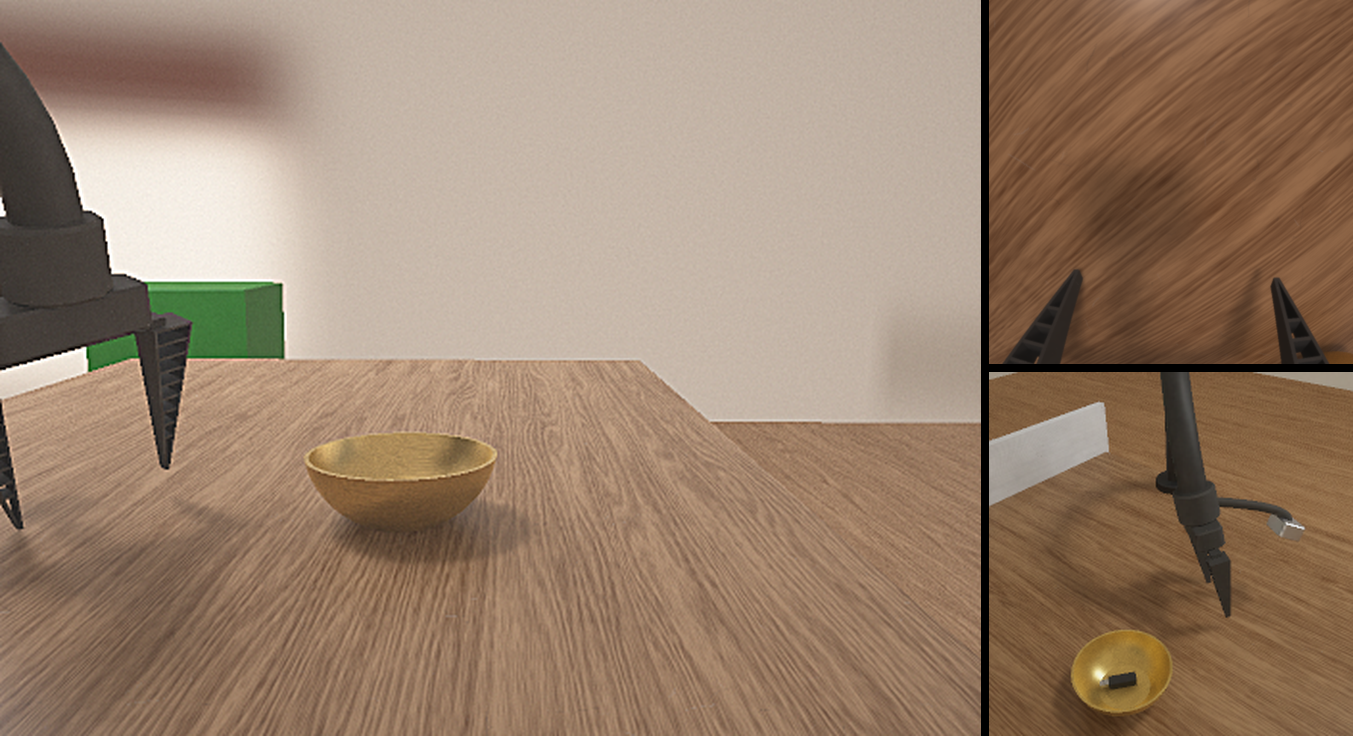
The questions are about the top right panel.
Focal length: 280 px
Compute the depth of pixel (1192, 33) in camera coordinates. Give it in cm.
Roughly 10.1 cm from the viewpoint.
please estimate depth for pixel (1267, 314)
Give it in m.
That's 0.168 m.
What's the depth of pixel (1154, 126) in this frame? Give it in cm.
Depth: 11.5 cm.
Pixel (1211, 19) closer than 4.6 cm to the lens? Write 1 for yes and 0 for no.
0
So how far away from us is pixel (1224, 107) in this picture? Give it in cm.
11.4 cm.
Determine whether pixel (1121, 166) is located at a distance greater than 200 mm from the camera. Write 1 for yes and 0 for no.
0
